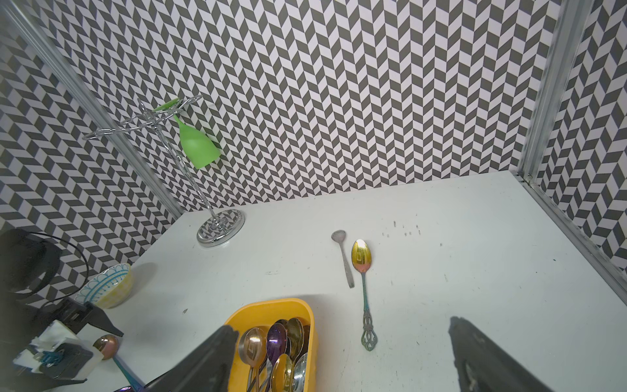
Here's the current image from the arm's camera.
(1) Check whether the spot at (201, 298) lies at a greater depth than the spot at (223, 333). Format: JSON
Solution: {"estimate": true}
(2) How distant is the spot at (145, 337) from the spot at (223, 333) (metres)? No need to be exact. Format: JSON
Solution: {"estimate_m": 0.53}
(3) Work out how far the spot at (298, 236) is from the camera's viewpoint. (Unit: metres) No need to be exact. Format: JSON
Solution: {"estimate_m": 0.58}
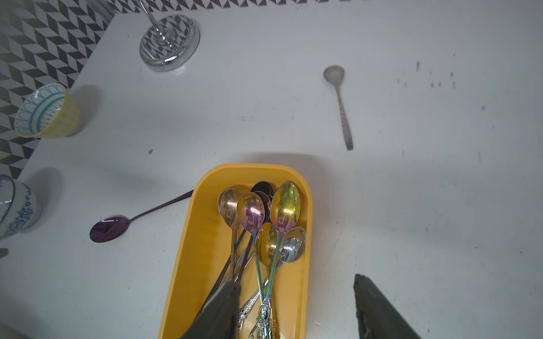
(4) Check whether the spot at (414, 132) lies at a greater depth than the spot at (416, 256). Format: JSON
Solution: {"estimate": true}
(5) How distant is the spot at (408, 32) from the spot at (414, 132) (metres)? No need to be exact. Format: JSON
Solution: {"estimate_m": 0.20}
(6) Work out how far the spot at (422, 310) is from the camera's viewpoint. (Unit: metres) No need to be exact. Format: JSON
Solution: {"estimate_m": 0.23}
